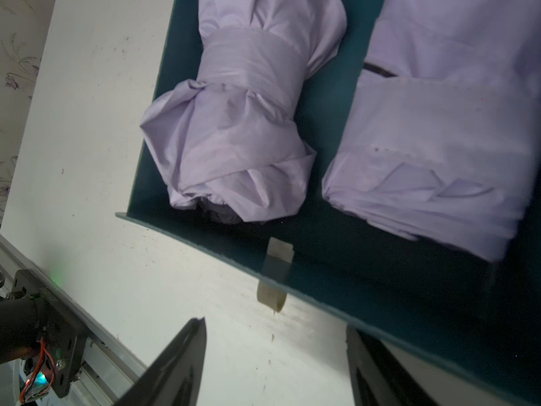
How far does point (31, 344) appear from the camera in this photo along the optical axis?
0.857ft

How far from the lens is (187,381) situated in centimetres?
7.9

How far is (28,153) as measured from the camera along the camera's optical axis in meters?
0.392

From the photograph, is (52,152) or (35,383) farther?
(52,152)

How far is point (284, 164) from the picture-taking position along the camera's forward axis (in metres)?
0.112

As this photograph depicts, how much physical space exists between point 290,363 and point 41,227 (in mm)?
399

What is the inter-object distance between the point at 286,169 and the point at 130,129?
0.222 m

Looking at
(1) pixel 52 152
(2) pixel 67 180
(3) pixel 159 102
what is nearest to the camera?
(3) pixel 159 102

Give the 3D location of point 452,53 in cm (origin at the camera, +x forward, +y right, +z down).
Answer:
(7.6, 6.1, -4.7)

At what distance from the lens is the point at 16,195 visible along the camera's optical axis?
396 mm

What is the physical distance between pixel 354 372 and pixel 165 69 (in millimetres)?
166

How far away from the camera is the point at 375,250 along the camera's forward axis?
0.124 m

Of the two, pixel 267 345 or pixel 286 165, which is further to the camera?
pixel 267 345

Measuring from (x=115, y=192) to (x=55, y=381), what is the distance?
19.6 centimetres

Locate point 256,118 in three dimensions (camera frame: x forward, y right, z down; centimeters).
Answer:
(10.4, -0.6, -3.6)

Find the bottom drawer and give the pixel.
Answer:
(330, 281)

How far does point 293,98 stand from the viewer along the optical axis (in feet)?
0.397

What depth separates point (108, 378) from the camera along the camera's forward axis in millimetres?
219
